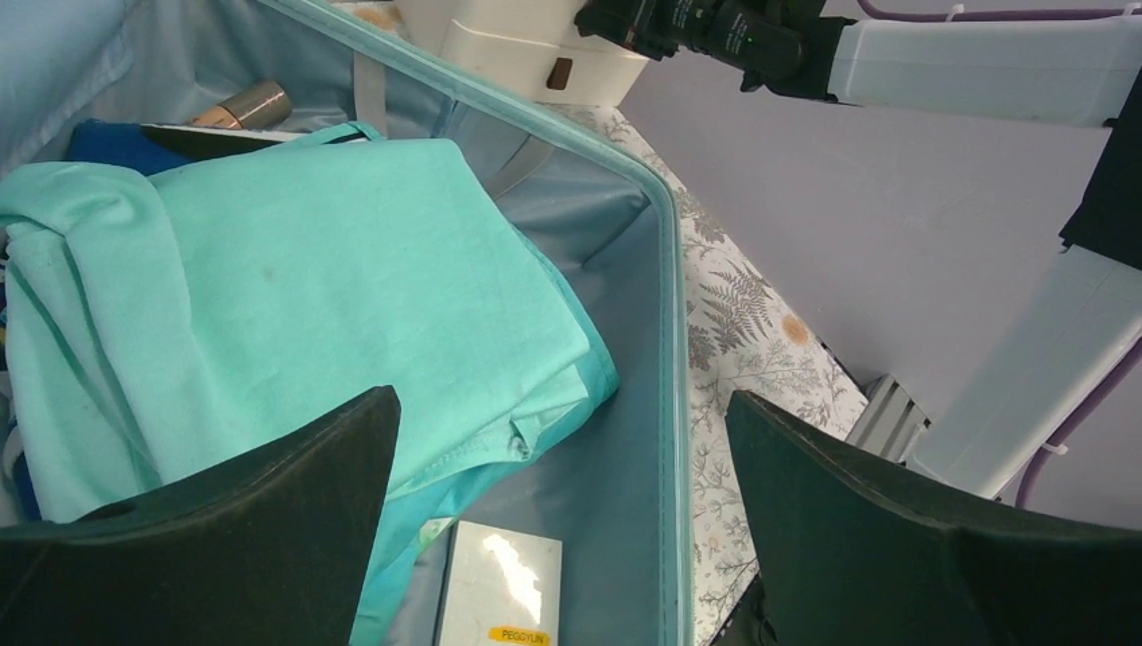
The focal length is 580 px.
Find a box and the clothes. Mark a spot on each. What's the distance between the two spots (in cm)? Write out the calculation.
Box: pixel (502, 586), depth: about 36.6 cm
Clothes: pixel (323, 269), depth: about 28.5 cm
Offset in the image plane: about 20.8 cm
Depth offset = 36.6 - 28.5 = 8.1 cm
Total distance = sqrt(offset in the image plane^2 + depth offset^2) = sqrt(20.8^2 + 8.1^2) = 22.3 cm
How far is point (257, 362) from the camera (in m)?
0.26
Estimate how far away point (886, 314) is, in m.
0.71
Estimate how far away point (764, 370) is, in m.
0.63
